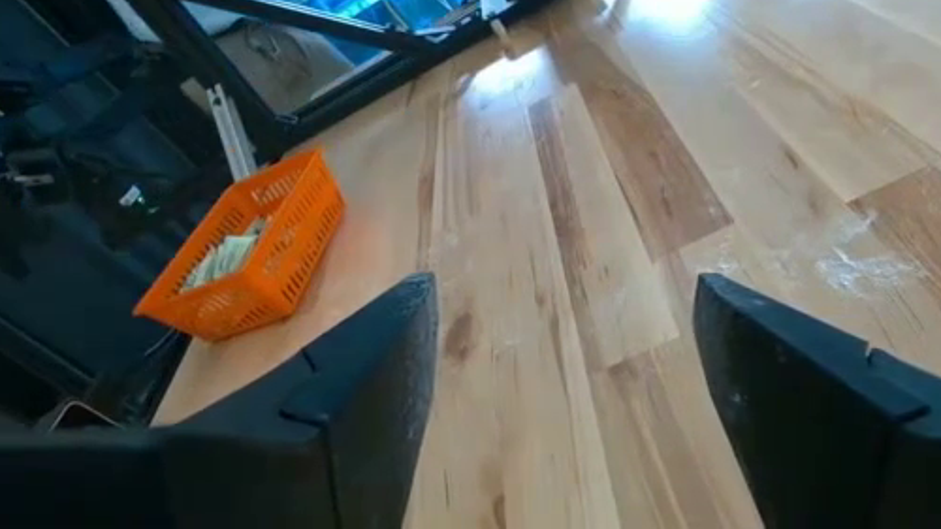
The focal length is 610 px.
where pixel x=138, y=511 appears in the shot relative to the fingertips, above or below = Below.
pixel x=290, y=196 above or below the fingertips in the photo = Above.
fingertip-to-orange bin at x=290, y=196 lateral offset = 183 mm to the left.
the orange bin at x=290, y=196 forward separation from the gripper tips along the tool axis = 339 mm.
